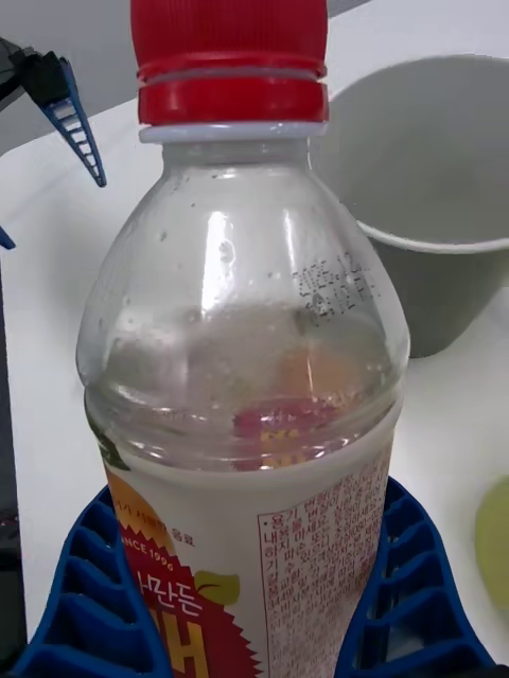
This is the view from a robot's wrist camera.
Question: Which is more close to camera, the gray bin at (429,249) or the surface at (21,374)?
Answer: gray bin at (429,249)

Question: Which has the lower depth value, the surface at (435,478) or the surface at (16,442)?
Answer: surface at (435,478)

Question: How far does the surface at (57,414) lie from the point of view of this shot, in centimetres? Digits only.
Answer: 49.8

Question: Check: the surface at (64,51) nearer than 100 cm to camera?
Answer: yes

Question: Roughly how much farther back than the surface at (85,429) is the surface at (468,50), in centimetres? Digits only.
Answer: 20.5

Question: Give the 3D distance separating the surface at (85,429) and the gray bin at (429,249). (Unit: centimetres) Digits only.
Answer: 41.2

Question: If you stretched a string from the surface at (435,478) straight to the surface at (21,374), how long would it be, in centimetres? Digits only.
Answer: 50.1

